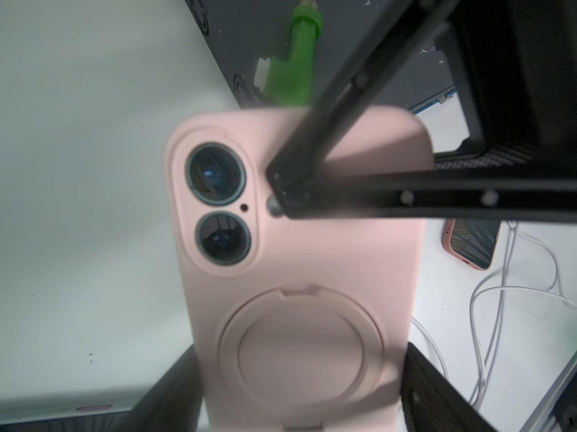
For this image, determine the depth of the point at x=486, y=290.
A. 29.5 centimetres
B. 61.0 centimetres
A
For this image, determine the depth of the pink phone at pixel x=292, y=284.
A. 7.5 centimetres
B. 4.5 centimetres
A
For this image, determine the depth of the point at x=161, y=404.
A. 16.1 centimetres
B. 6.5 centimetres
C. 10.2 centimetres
B
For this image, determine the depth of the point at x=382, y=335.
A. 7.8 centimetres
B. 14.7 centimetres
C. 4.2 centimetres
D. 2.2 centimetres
A
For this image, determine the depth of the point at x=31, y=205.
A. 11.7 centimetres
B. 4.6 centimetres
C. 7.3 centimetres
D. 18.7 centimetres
D
